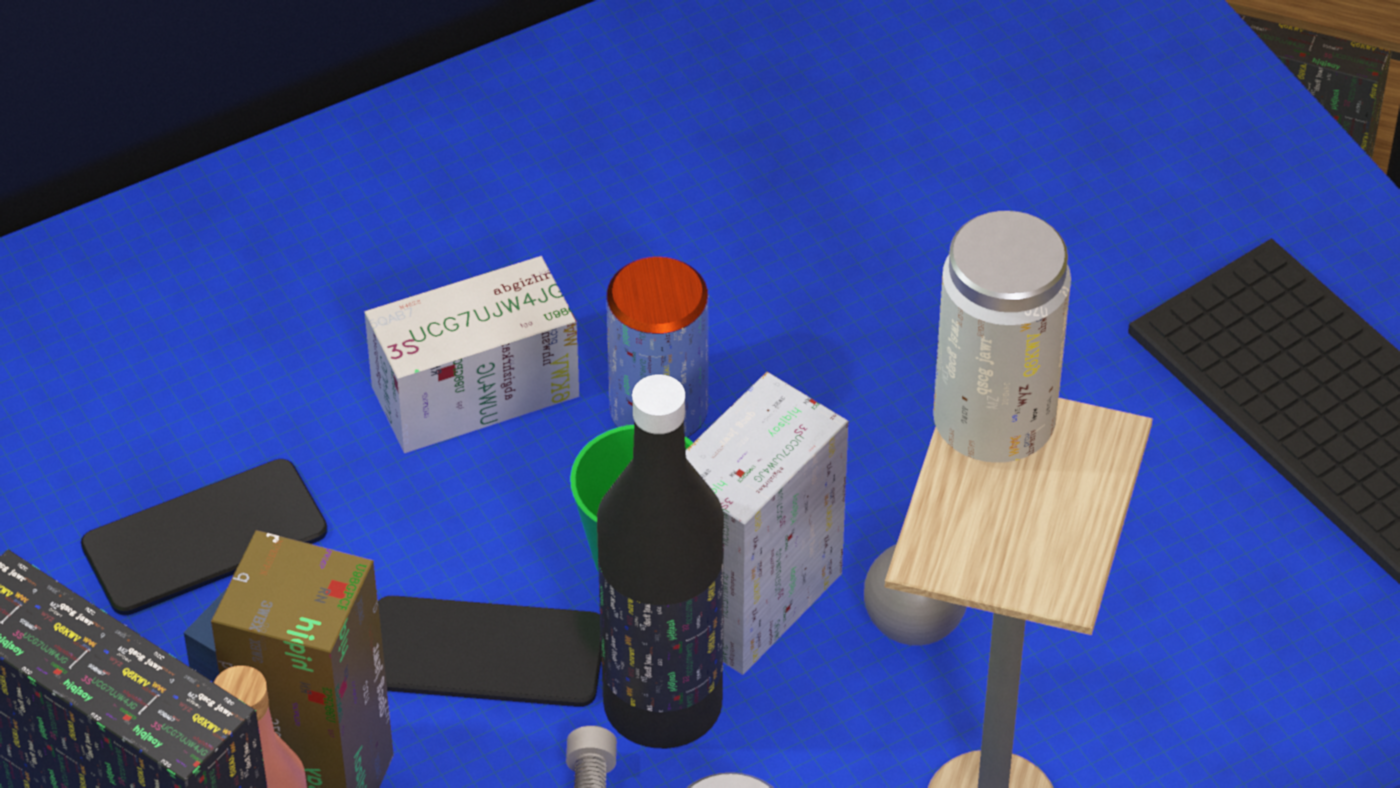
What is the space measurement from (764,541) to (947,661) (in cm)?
16.8

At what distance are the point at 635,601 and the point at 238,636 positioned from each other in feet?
0.790

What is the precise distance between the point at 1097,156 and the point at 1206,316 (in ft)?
0.580

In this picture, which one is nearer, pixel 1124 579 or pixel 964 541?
pixel 964 541

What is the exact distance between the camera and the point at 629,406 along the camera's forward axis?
2.669 m

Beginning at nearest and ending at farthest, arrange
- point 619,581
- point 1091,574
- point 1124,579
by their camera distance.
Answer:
point 1091,574 → point 619,581 → point 1124,579

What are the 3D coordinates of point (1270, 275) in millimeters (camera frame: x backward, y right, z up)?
(-2773, 391, 81)

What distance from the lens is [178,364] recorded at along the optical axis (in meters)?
2.741

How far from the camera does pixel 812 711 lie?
2.557 metres

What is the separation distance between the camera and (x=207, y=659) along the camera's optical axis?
254.9cm

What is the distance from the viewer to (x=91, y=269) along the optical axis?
2796 millimetres

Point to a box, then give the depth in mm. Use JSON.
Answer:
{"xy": [774, 510], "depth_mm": 2482}

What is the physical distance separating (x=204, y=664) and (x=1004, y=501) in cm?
57.3

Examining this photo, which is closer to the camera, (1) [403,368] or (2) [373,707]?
(2) [373,707]

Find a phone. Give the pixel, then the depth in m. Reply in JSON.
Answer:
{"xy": [490, 650], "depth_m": 2.578}

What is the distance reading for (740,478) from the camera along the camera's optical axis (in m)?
2.477

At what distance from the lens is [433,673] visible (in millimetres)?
2566

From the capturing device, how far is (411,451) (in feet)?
8.834

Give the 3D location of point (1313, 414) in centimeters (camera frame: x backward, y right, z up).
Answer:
(-269.0, 40.7, -1.4)
